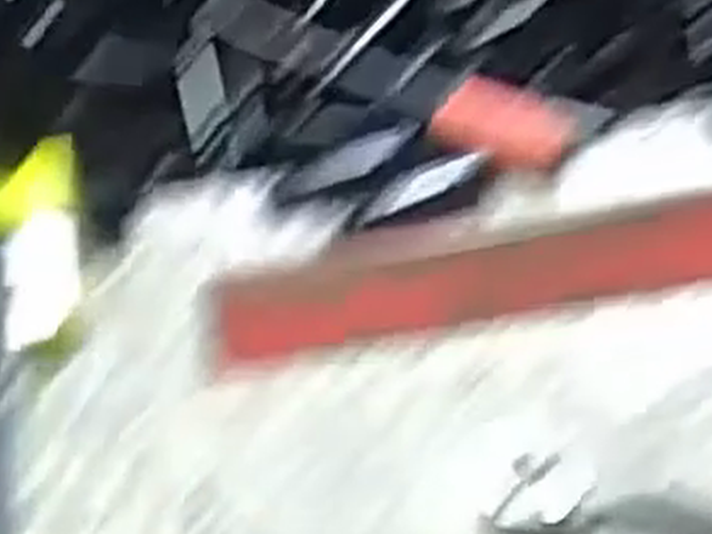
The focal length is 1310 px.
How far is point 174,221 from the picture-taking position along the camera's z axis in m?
0.54

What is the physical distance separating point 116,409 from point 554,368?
162mm

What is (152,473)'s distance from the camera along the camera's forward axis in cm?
46.9

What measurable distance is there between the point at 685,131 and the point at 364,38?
143mm

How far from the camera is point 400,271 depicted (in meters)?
0.51

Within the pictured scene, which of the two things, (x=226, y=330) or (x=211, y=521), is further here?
(x=226, y=330)

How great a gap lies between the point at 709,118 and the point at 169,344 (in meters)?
0.25

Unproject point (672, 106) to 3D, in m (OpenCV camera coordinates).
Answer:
(0.138, -0.070, 0.565)

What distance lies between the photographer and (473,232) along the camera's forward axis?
53.2 centimetres

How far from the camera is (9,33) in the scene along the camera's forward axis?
21.97 inches

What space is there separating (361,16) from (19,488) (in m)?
0.24

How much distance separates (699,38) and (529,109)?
0.08 m

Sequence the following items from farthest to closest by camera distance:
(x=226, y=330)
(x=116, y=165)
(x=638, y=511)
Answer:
1. (x=116, y=165)
2. (x=226, y=330)
3. (x=638, y=511)

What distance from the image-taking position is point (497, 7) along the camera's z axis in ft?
1.85

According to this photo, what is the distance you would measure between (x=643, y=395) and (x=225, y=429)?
15.1 cm

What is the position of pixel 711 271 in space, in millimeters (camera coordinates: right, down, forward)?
(135, 2, 497)

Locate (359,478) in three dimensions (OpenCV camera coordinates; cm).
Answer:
(0.1, 7.3, 45.8)

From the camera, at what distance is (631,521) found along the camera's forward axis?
42.8cm

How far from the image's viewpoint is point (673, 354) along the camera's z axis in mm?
480

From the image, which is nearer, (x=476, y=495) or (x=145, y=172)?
(x=476, y=495)

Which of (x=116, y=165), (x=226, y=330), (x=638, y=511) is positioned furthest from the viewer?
(x=116, y=165)

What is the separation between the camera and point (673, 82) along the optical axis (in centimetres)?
56.0

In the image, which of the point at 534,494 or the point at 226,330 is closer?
the point at 534,494
